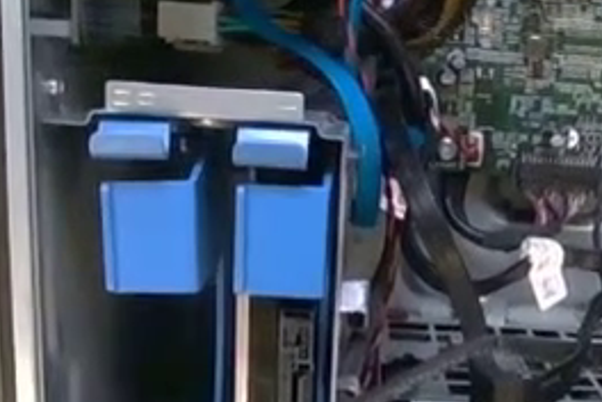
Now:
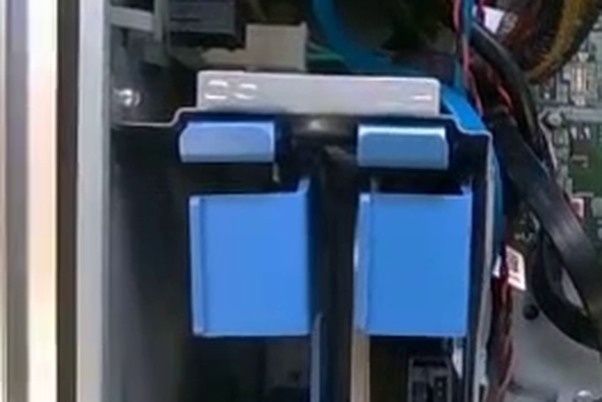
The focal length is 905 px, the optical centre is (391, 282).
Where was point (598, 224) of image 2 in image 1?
[497, 156]
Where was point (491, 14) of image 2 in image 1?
out of view
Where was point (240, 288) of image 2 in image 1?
[144, 255]
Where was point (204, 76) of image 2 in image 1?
[110, 85]
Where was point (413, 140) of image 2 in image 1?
[279, 146]
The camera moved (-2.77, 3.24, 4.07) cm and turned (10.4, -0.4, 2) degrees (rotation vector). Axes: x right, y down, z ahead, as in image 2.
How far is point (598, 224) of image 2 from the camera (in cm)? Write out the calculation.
Same point in image 1: (497, 156)
Lens distortion: small
Corrected for the turn = (497, 156) rotated by (-10.4, 0.4, -2) degrees = (501, 317)
Disparity in x = 501 - 598 = -97 px
Pixels from centre = 501 - 391 = 110 px
Depth = (focal length * move right - pixels from centre * move ahead) / disparity = (905 * (-2.77) - 110 * 4.07) / (-97) = (-2506.85 - 447.7) / (-97) = -2954.55 / (-97) = 30.5 cm
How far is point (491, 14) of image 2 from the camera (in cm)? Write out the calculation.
Same point in image 1: out of view, so can't triangulate
Depth ≈ 25.9 cm
